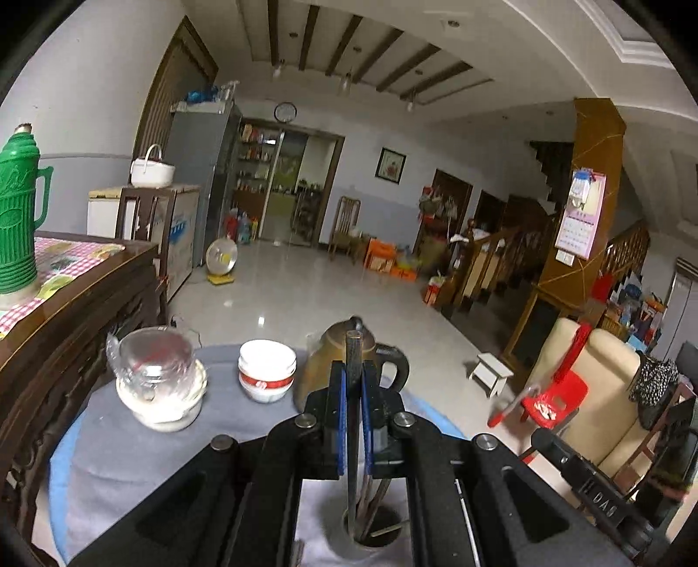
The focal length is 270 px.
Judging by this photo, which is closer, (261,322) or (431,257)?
(261,322)

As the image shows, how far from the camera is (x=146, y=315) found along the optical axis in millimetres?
674

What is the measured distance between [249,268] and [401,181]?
3.116m

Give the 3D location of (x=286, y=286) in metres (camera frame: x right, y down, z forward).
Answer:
(-0.655, -0.140, 2.783)

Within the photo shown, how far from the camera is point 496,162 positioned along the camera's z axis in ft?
14.674

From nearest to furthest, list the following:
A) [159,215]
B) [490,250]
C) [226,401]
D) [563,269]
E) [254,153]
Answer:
[226,401]
[159,215]
[563,269]
[490,250]
[254,153]

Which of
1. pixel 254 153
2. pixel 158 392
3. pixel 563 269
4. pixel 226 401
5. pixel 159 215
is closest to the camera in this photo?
pixel 158 392

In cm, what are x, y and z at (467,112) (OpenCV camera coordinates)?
(170.3, -267.2, 285.8)

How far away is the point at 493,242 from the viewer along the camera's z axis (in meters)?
2.919

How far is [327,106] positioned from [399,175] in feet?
5.852

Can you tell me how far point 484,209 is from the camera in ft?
16.131

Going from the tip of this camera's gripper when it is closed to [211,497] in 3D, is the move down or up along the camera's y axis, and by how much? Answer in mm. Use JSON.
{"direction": "down", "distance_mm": 19}

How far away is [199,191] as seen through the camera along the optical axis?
205.2 centimetres

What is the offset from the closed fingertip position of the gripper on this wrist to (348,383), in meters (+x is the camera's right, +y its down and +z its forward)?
(0.000, 0.003, -0.013)

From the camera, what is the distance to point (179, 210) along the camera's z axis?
164.2cm

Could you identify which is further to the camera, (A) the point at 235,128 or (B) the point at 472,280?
(B) the point at 472,280

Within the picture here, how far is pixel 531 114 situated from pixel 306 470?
13.268ft

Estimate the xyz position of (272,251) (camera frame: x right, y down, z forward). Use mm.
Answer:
(-1134, -717, 3875)

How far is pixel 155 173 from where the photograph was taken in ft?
3.906

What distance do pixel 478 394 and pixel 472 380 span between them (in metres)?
0.175

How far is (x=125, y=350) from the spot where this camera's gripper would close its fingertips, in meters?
0.412

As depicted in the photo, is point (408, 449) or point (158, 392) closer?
point (408, 449)

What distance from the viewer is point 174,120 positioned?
184.3cm

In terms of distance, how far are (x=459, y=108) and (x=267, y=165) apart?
10.463 ft

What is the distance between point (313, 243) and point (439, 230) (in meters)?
2.438

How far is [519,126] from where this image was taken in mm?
2751

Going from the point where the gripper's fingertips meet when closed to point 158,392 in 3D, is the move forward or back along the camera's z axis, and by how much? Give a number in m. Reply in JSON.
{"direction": "forward", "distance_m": 0.192}
